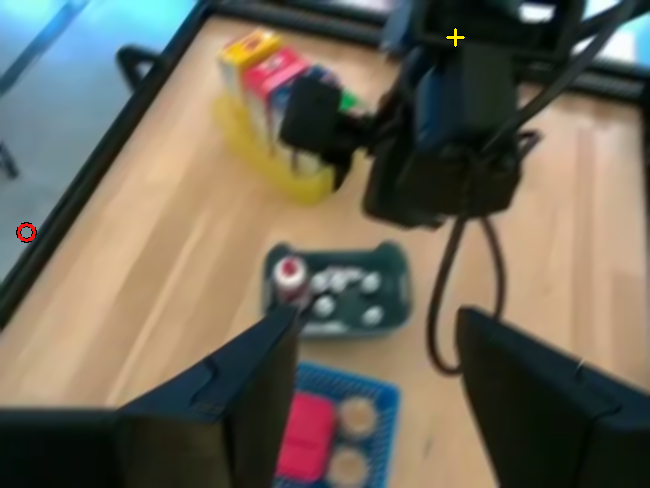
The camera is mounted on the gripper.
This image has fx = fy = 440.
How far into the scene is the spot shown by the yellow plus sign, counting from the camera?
8.8 inches

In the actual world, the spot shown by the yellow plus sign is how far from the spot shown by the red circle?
66.5 inches

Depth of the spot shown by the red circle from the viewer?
59.6 inches

